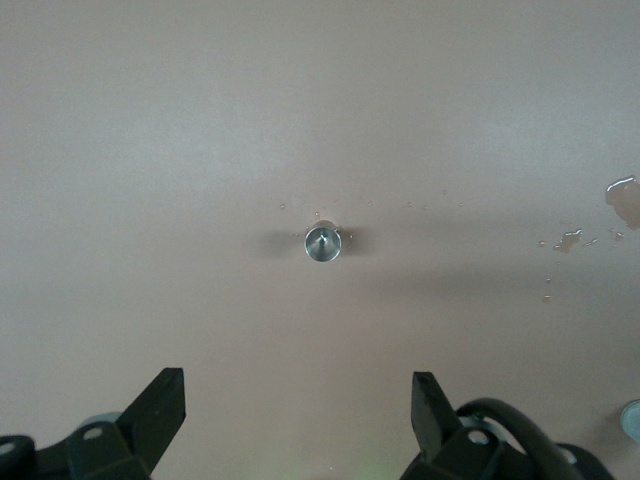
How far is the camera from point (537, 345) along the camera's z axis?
65.0cm

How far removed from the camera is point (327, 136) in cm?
60.1

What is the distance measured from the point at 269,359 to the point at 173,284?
20.5 cm

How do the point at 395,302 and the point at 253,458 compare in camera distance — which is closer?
the point at 395,302

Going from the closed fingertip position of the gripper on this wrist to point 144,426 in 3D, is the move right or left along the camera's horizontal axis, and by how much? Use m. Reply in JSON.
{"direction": "left", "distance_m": 0.046}

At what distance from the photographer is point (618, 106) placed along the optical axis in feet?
1.920

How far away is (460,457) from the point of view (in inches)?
3.82

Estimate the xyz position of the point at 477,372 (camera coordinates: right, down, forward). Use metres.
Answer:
(0.264, 0.219, 0.660)

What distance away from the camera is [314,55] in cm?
58.3

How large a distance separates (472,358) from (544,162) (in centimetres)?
33.9

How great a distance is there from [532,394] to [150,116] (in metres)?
0.784

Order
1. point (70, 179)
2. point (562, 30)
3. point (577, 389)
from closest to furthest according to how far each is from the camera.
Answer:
point (562, 30), point (70, 179), point (577, 389)

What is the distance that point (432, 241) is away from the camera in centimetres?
62.5

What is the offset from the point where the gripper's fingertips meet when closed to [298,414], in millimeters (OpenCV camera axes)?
(-33, 237, 515)

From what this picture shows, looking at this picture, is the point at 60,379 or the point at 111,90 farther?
the point at 60,379

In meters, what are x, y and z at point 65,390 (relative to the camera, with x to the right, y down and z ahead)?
(-0.457, 0.259, 0.681)

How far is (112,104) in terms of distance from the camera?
600mm

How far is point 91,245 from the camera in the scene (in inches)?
25.10

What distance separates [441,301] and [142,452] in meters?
0.582

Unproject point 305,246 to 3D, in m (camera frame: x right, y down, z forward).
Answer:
(-0.027, 0.003, 0.600)

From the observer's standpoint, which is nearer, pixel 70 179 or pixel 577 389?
pixel 70 179

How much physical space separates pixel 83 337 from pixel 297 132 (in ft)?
1.660

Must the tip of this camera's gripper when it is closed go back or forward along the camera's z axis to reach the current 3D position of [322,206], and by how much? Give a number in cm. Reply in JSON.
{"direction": "forward", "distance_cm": 45.5}

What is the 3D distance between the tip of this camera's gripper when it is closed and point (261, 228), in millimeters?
479

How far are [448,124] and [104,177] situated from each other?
551mm

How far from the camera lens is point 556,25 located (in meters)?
0.568

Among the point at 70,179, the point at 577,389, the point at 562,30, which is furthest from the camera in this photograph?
the point at 577,389
